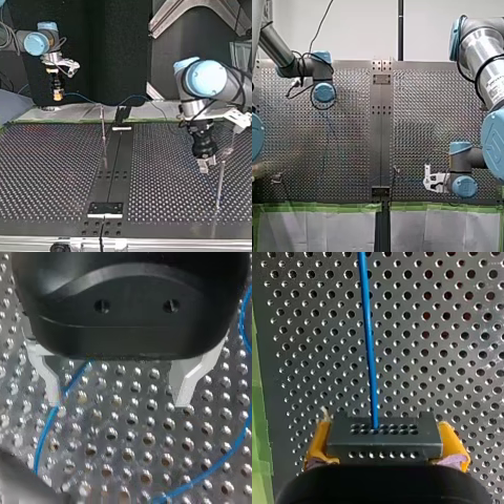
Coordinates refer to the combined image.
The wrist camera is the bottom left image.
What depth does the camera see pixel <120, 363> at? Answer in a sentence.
The range from the camera to pixel <120, 363> is 269 millimetres.
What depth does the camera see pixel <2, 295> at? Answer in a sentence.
The range from the camera to pixel <2, 295> is 293 millimetres.
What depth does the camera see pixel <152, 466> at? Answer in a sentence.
The range from the camera to pixel <152, 466> is 233 millimetres.
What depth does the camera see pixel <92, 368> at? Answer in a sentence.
The range from the camera to pixel <92, 368> is 265 millimetres.
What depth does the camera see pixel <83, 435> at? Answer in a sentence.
The range from the camera to pixel <83, 435> is 239 millimetres.
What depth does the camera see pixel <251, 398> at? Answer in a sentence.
The range from the camera to pixel <251, 398> is 263 millimetres.
